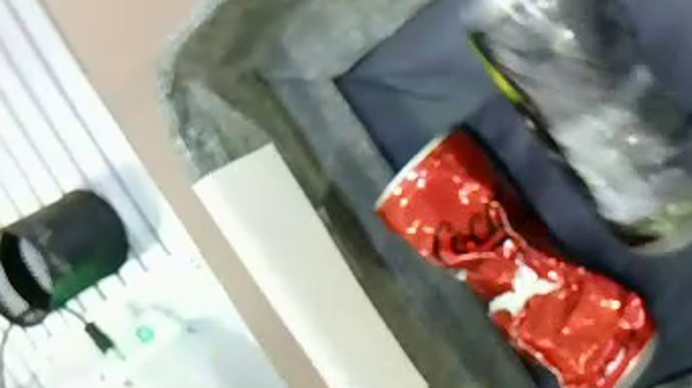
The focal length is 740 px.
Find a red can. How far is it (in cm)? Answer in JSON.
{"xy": [449, 202], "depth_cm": 29.7}
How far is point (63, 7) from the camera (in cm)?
33.3
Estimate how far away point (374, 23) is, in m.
0.303
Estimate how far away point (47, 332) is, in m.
0.573
